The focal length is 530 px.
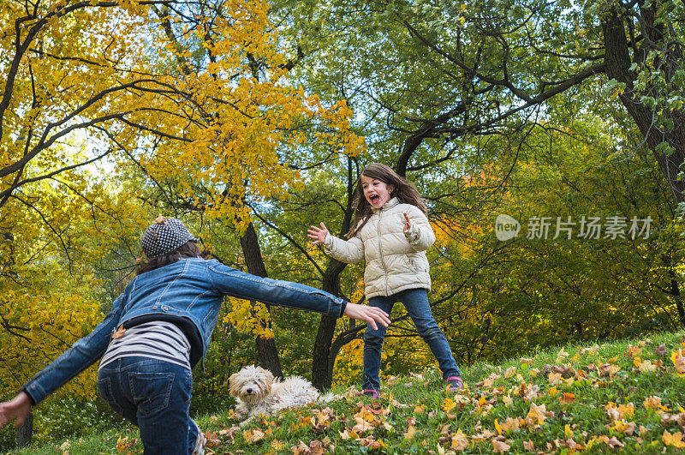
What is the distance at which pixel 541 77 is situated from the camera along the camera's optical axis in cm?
1017

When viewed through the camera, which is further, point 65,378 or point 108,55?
point 108,55

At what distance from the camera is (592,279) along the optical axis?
1191 centimetres

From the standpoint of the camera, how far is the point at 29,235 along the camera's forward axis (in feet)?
32.7

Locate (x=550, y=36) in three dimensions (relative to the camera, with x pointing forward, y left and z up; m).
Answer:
(9.84, -3.90, 3.57)

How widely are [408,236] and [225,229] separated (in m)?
12.5

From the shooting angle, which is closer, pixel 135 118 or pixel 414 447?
pixel 414 447

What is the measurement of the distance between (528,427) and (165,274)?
233 centimetres

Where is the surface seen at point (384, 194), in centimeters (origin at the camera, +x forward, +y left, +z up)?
(498, -39, 31)

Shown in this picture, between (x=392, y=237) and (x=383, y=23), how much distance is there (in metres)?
6.32

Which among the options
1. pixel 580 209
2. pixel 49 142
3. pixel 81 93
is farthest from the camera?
pixel 580 209

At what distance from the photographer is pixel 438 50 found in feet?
30.7

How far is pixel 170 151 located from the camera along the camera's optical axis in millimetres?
8844

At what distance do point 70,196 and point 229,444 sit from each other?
8.01m

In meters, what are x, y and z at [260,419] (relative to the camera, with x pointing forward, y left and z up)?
(5.00, 0.78, -1.82)

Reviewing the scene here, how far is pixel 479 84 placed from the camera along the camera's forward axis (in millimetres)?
11312

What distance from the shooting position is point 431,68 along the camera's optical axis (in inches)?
435

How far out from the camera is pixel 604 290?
11891 mm

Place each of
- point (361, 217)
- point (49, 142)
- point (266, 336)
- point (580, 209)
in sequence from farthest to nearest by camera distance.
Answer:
point (580, 209) → point (266, 336) → point (49, 142) → point (361, 217)

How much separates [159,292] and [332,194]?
12076 millimetres

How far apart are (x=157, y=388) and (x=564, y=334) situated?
1283cm

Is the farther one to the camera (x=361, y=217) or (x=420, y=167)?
(x=420, y=167)

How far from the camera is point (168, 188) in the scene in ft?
47.6
